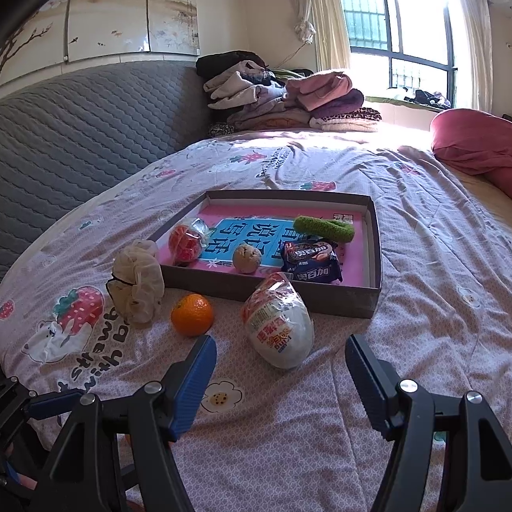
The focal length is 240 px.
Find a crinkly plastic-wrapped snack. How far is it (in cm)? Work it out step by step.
Location: (277, 322)
Edge pixels: (254, 291), (304, 358)
Size in pixels = √((304 − 254)² + (358 − 291)²) = 84 px
Physical size ≈ 6.3 cm
Depth = focal length × physical size ÷ size in pixels = 240 × 6.3 ÷ 84 = 18.0 cm
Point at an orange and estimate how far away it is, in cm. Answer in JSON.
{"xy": [191, 315], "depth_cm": 19.7}
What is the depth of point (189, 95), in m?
1.01
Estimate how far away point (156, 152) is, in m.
0.90
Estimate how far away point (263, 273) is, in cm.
27.2
